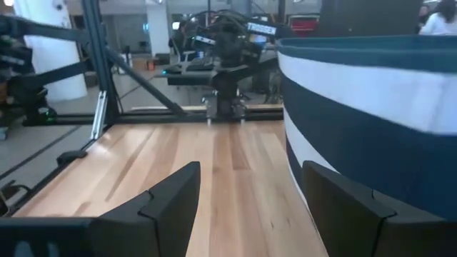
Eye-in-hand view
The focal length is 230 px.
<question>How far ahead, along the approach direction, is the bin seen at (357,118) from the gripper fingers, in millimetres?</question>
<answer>Depth-wise, along the approach, the bin seen at (357,118) lies in front of the fingers by 64 mm.</answer>
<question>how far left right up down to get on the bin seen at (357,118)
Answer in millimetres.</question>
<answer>To face the bin seen at (357,118) head-on, the hand should translate 82 mm right and 5 mm up.</answer>
